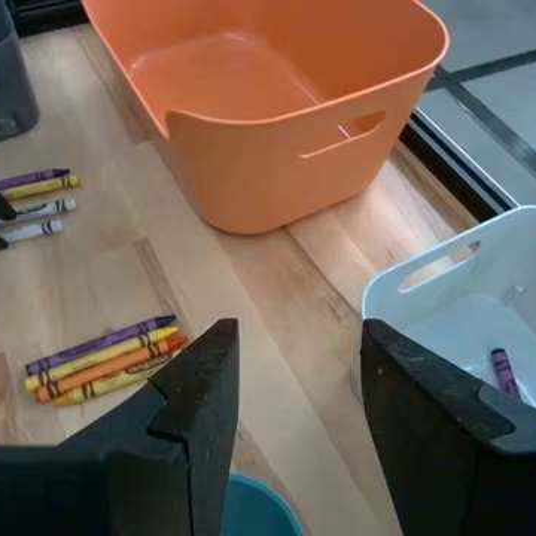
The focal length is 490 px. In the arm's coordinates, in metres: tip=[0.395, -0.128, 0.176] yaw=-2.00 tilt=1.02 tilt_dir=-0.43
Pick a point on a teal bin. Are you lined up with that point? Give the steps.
Teal bin: pixel (258, 512)
Going straight down, the gripper lands at: (285, 515)
Offset right in the picture: about -0.013 m
Offset up in the picture: about -0.012 m
Picture right, in the arm's axes = (cos(yaw), sin(yaw)) = (cos(-2.00), sin(-2.00)) = (-0.416, -0.909)
Picture up, in the arm's axes = (-sin(yaw), cos(yaw)) = (0.909, -0.416)
Move = offset right * picture right + offset up * picture up = -0.013 * (-0.416, -0.909) + (-0.012) * (0.909, -0.416) = (-0.006, 0.017) m
Target = tip + move = (0.395, -0.128) + (-0.006, 0.017) = (0.389, -0.111) m
Distance to move = sqrt((-0.006)^2 + 0.017^2) = 0.018 m
Lined up (within 0.02 m)? 0.018 < 0.02, so yes
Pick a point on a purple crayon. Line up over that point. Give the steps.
Purple crayon: pixel (158, 322)
Going straight down, the gripper lands at: (285, 515)
Offset right in the picture: about -0.078 m
Offset up in the picture: about 0.108 m
Picture right, in the arm's axes = (cos(yaw), sin(yaw)) = (cos(-2.00), sin(-2.00)) = (-0.416, -0.909)
Picture up, in the arm's axes = (-sin(yaw), cos(yaw)) = (0.909, -0.416)
Move = offset right * picture right + offset up * picture up = -0.078 * (-0.416, -0.909) + 0.108 * (0.909, -0.416) = (0.131, 0.026) m
Target = tip + move = (0.395, -0.128) + (0.131, 0.026) = (0.526, -0.102) m
Distance to move = sqrt(0.131^2 + 0.026^2) = 0.134 m
Lined up before moving (within 0.02 m)? 0.134 >= 0.02, so no
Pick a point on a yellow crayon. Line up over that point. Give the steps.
Yellow crayon: pixel (66, 369)
Going straight down, the gripper lands at: (285, 515)
Offset right in the picture: about -0.128 m
Offset up in the picture: about 0.075 m
Picture right, in the arm's axes = (cos(yaw), sin(yaw)) = (cos(-2.00), sin(-2.00)) = (-0.416, -0.909)
Picture up, in the arm's axes = (-sin(yaw), cos(yaw)) = (0.909, -0.416)
Move = offset right * picture right + offset up * picture up = -0.128 * (-0.416, -0.909) + 0.075 * (0.909, -0.416) = (0.121, 0.085) m
Target = tip + move = (0.395, -0.128) + (0.121, 0.085) = (0.516, -0.043) m
Distance to move = sqrt(0.121^2 + 0.085^2) = 0.148 m
Lined up before moving (within 0.02 m)? 0.148 >= 0.02, so no
